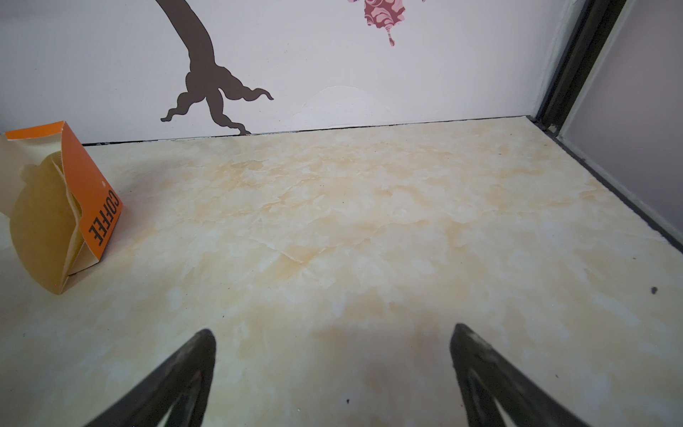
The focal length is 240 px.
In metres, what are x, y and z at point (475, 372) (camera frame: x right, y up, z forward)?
(0.048, -0.052, 0.079)

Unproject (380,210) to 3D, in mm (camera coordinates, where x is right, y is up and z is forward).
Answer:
(55, -8, 270)

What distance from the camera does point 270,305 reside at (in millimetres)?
204

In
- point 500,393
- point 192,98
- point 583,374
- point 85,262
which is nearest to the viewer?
point 500,393

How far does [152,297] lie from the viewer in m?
0.223

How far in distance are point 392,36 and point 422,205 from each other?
0.286m

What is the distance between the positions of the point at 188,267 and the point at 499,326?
0.277 meters

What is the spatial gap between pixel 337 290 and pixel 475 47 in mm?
421

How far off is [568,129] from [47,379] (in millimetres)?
677

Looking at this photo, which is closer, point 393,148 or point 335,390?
point 335,390

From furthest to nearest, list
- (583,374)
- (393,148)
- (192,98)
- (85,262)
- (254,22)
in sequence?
1. (192,98)
2. (254,22)
3. (393,148)
4. (85,262)
5. (583,374)

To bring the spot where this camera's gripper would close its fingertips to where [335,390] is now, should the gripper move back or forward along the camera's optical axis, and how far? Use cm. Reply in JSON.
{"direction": "forward", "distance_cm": 6.1}

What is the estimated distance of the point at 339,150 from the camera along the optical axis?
37.8cm

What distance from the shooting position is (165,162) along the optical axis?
0.420m

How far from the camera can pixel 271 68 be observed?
0.439 m

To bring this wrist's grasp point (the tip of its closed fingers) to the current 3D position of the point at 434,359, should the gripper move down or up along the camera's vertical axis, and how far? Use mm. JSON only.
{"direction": "down", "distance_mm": 49}

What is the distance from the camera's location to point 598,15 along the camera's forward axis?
0.318 meters

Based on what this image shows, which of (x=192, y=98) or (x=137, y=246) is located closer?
(x=137, y=246)

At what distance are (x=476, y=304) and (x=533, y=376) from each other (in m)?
0.047

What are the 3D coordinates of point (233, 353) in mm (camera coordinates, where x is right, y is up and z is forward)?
(-73, -106, 179)

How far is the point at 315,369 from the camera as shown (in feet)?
0.544

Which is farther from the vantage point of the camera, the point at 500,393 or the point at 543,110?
the point at 543,110

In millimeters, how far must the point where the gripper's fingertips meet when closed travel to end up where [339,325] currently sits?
99

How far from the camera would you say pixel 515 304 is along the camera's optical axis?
181mm

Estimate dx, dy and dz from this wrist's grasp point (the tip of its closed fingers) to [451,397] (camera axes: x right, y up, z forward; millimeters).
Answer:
(74, -61, 52)

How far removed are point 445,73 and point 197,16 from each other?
1.413 feet

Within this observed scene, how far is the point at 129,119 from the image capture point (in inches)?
20.57
